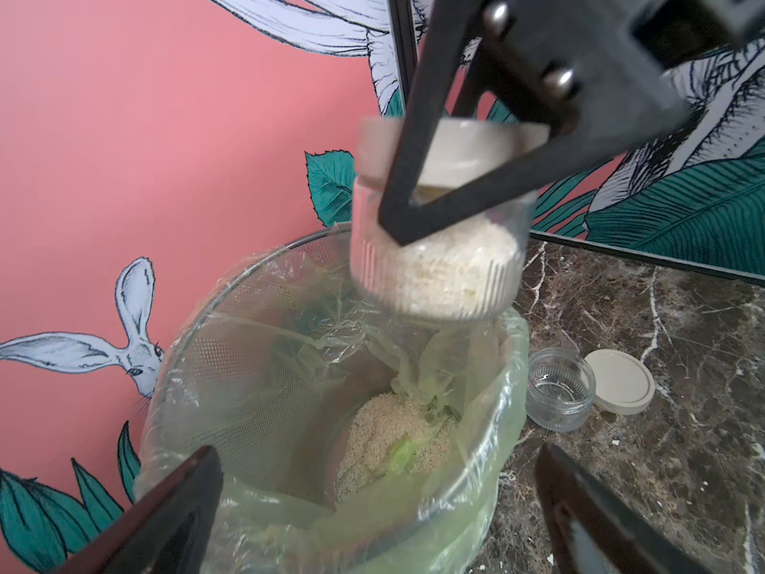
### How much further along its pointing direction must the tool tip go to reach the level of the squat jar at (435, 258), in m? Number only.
0.049

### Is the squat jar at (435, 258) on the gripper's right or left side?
right

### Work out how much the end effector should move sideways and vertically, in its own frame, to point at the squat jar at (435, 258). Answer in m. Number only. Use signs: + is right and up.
[0.023, 0.040]

